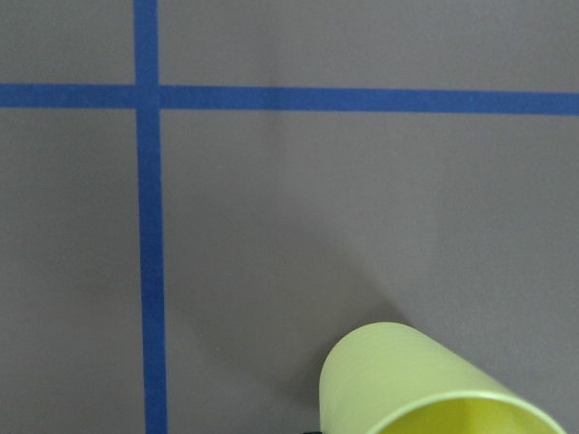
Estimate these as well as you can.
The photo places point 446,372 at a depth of fifteen centimetres.
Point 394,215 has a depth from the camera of twenty centimetres.
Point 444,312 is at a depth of twenty centimetres.
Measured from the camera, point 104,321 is twenty centimetres away.
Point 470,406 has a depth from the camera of eighteen centimetres.
